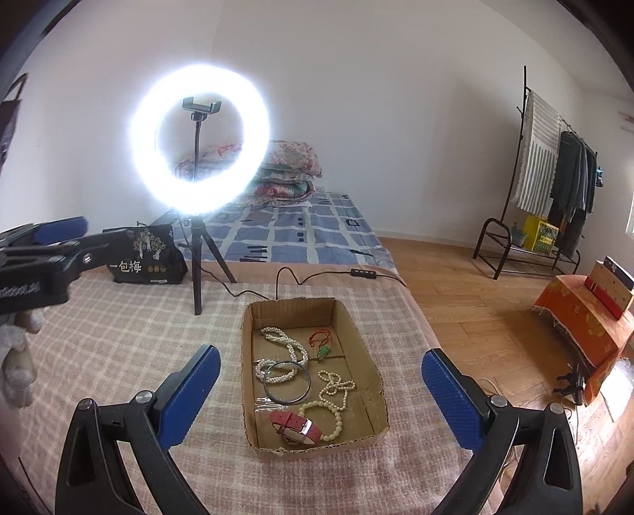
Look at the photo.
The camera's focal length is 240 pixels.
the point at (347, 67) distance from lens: 115 centimeters
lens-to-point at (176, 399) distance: 7 centimeters
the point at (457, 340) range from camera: 91 centimeters
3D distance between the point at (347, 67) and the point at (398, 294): 152 centimeters
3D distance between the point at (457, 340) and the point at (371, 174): 121 centimeters
